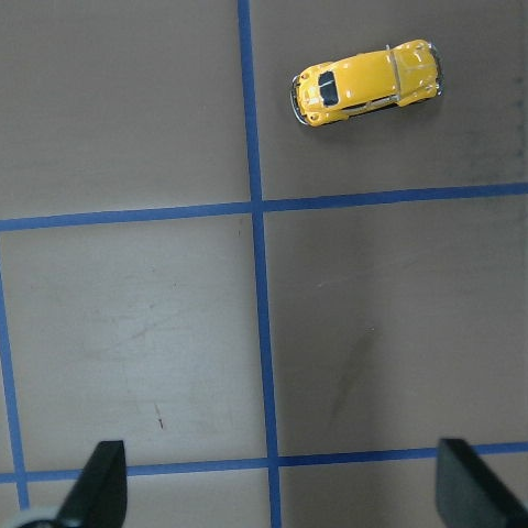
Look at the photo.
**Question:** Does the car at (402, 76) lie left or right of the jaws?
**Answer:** Should be right.

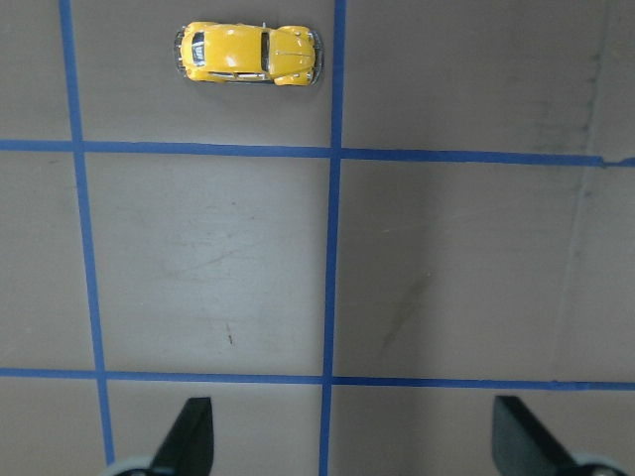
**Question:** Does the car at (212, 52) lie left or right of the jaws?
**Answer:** Should be left.

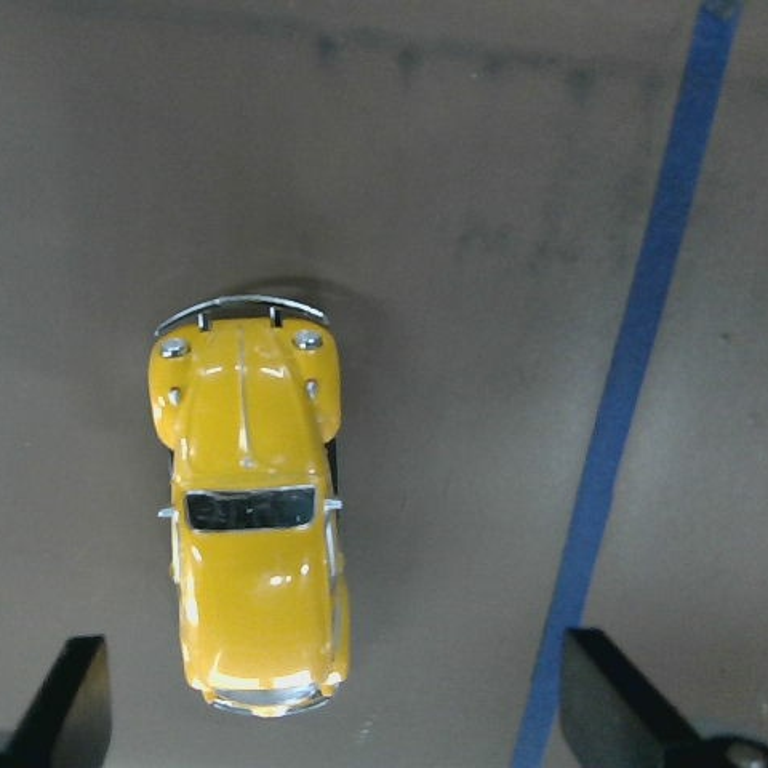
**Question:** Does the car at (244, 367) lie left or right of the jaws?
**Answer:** Should be left.

